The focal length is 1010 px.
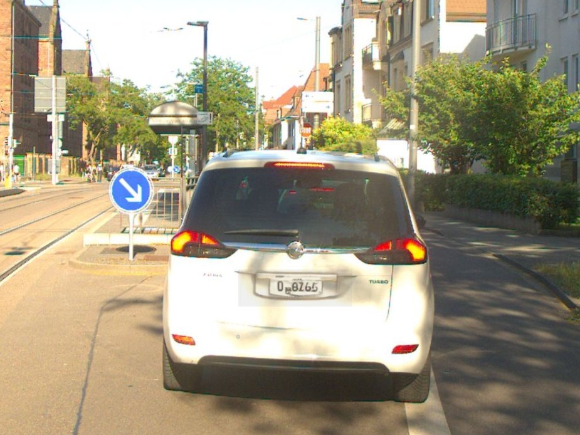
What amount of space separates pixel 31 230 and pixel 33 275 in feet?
32.5

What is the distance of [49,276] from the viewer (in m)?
14.1

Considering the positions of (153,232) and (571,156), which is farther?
(571,156)

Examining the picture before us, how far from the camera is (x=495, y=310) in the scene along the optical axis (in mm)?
11699

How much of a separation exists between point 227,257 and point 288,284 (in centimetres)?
42

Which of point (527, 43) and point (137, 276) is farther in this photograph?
point (527, 43)

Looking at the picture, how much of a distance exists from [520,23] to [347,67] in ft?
109

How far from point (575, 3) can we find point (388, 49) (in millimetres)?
29978

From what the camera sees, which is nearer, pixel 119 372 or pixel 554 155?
pixel 119 372

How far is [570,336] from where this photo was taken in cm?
1011

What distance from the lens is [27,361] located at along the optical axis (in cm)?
796

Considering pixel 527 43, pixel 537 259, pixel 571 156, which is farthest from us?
pixel 527 43

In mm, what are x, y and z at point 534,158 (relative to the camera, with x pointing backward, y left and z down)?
(-29192, -6978, -1607)

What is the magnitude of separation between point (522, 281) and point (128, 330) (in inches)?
284

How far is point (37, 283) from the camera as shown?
513 inches

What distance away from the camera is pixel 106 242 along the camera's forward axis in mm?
17577

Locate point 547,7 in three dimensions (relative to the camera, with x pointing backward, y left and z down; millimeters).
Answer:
(-34618, -8795, -6826)

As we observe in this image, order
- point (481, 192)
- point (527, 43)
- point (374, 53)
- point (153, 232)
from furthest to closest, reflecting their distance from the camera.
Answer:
point (374, 53)
point (527, 43)
point (481, 192)
point (153, 232)

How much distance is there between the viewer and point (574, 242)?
20556 mm

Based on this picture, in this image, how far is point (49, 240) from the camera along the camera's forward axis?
2073cm

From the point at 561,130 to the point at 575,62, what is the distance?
210 inches

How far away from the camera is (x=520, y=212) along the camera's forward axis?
24.8 m

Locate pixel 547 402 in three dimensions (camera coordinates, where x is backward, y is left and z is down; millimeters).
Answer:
(-7098, -1769, 1210)
